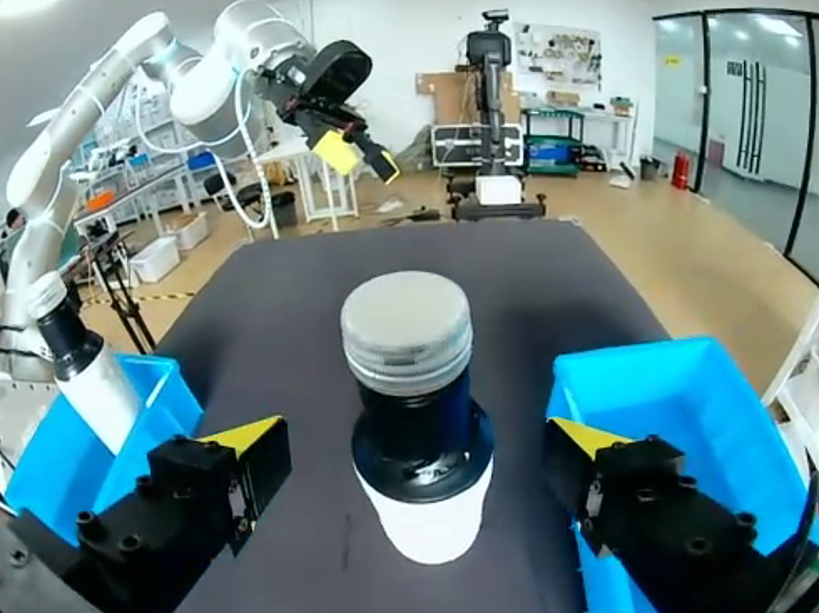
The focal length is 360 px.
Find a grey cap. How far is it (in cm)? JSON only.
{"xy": [405, 319], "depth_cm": 10.2}
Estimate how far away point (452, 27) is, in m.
3.164
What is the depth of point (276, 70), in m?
0.311
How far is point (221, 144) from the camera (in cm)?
42.9
